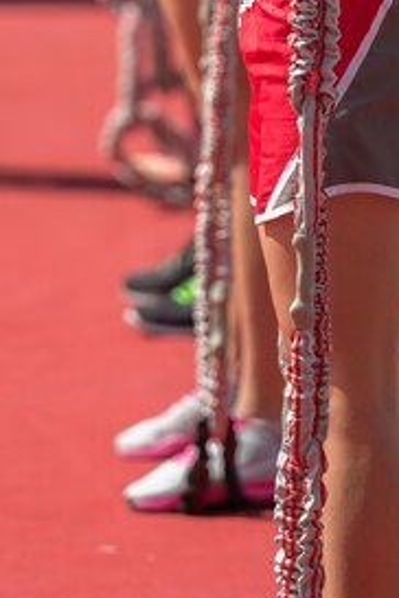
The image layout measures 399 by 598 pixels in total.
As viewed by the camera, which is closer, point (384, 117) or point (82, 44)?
point (384, 117)

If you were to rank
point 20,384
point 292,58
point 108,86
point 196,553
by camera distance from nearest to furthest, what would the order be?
point 292,58, point 196,553, point 20,384, point 108,86

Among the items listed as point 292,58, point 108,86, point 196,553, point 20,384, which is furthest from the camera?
point 108,86

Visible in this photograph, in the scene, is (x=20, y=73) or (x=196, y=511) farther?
(x=20, y=73)

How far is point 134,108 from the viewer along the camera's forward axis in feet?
43.0

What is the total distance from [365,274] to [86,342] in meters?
4.73

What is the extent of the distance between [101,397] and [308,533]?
406cm

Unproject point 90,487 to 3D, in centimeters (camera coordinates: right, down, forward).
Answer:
(-18, 31, 919)

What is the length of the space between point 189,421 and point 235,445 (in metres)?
0.49

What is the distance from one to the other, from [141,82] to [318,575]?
6.92m

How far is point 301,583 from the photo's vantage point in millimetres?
6179

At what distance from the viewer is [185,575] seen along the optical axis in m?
8.37

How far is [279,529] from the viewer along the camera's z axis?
621 cm

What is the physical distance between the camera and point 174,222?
1301 cm

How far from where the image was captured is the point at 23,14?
63.1 ft

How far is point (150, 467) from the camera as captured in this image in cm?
940

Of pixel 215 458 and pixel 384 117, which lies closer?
pixel 384 117

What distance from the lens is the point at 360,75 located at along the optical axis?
6.18 metres

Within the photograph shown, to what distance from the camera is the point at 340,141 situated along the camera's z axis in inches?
243

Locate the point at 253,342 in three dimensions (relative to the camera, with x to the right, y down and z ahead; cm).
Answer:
(9, 7, 892)

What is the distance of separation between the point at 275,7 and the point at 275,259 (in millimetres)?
302

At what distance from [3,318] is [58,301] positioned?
286 millimetres

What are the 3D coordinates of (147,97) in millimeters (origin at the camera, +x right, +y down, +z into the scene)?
(-123, -481, 13233)
